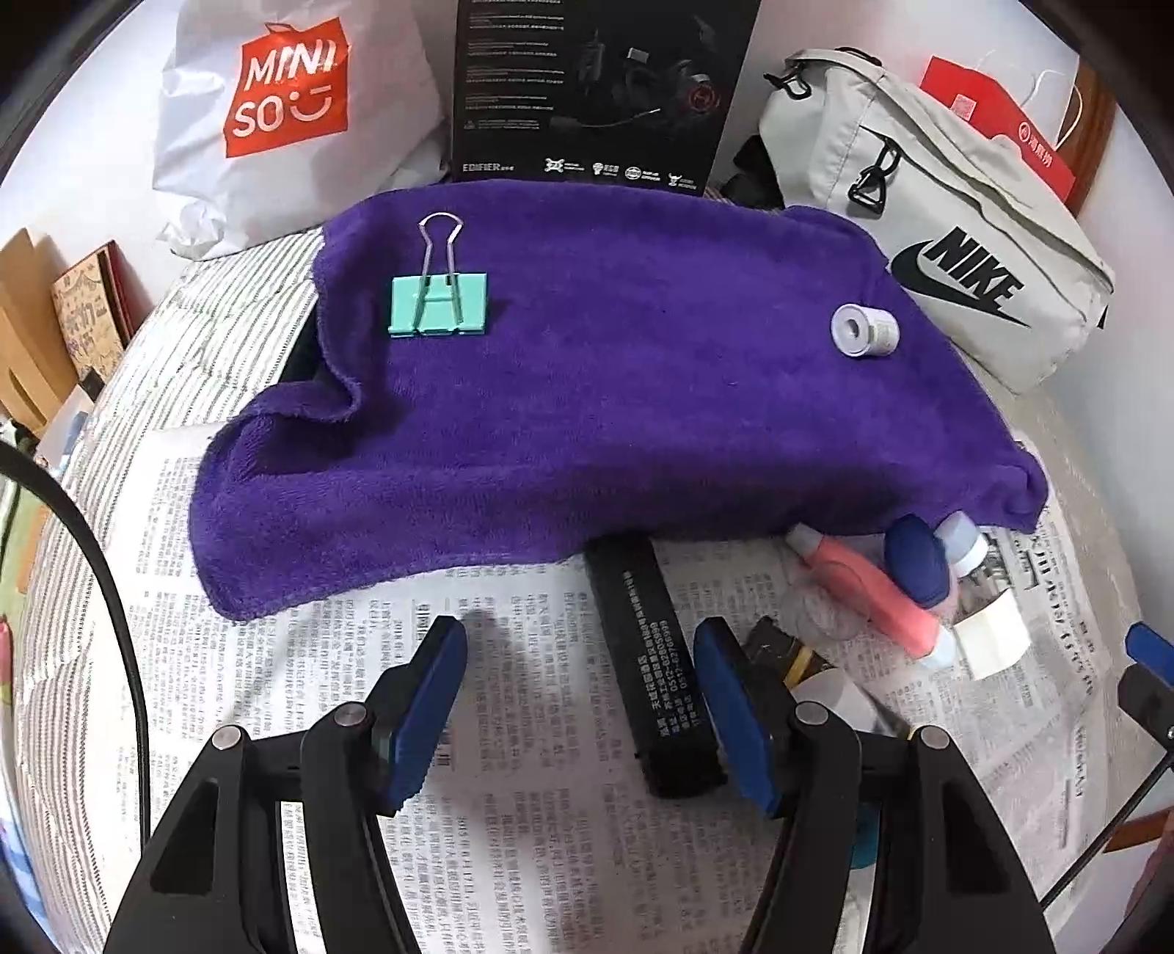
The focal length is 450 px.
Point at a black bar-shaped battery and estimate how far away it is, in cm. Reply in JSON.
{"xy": [654, 661], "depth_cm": 11.1}
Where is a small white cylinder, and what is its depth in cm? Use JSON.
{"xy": [866, 331], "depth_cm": 19.1}
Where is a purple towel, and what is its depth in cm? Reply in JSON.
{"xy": [588, 397], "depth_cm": 16.7}
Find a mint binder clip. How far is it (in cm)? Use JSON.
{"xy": [439, 301], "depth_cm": 16.9}
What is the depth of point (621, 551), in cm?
12.9
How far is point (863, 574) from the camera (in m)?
0.134
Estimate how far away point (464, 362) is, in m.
0.169
